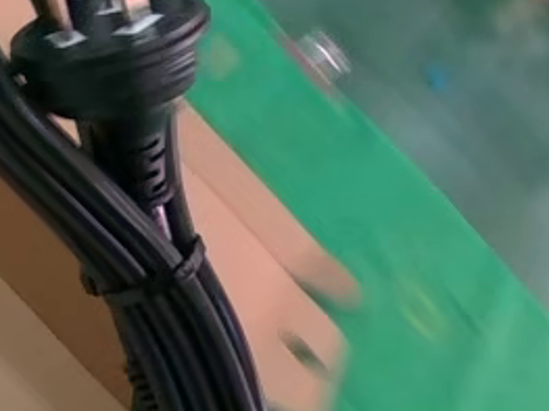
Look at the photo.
Which is nearer to the camera, would you say: the spot at (524, 172) or the spot at (195, 316)?
The spot at (195, 316), I think.

From the spot at (149, 161), how far is the spot at (226, 76)?
Around 50.1 cm, point to point.

What's the as-the-crow-flies distance from the spot at (524, 172) to the spot at (195, 316)?
Around 297.2 cm.

Depth to the spot at (524, 147), please.
Around 307.9 cm.

So how far is the spot at (514, 78) from the spot at (418, 355)?
roughly 300.7 cm

Estimate how far from the lens the spot at (226, 76) is.
Somewhere near 62.7 cm.

